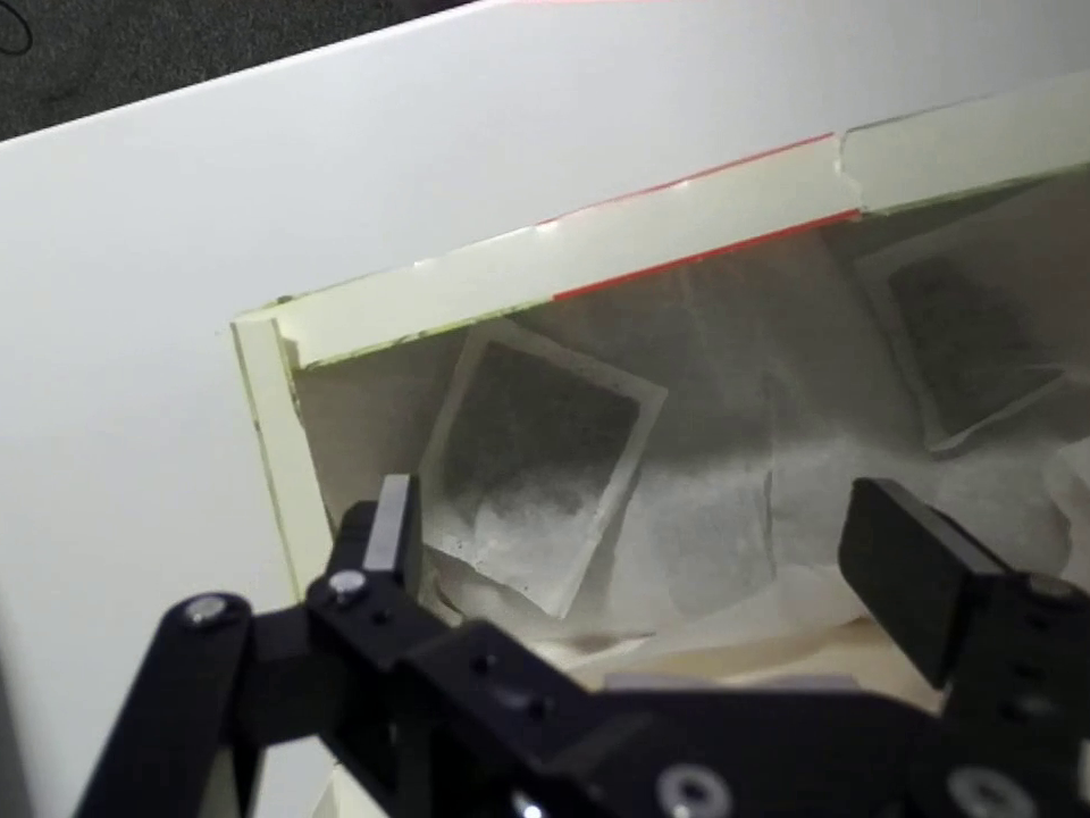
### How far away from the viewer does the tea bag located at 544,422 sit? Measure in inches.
9.6

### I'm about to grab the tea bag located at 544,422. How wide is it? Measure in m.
0.064

